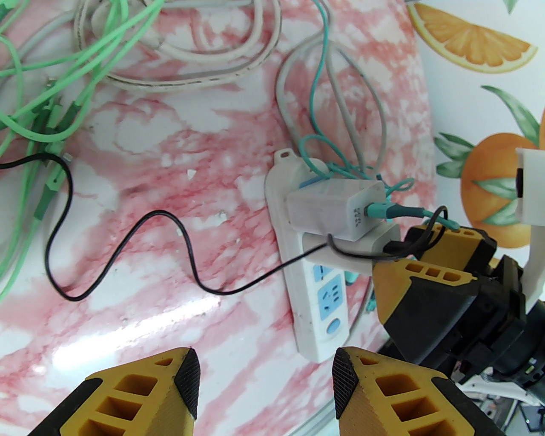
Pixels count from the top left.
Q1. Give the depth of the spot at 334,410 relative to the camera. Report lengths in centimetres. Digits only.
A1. 34.8

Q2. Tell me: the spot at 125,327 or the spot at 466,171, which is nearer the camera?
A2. spot at 125,327

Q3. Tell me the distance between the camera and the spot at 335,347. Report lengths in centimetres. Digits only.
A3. 26.1

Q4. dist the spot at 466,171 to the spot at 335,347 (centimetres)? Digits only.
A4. 54.3

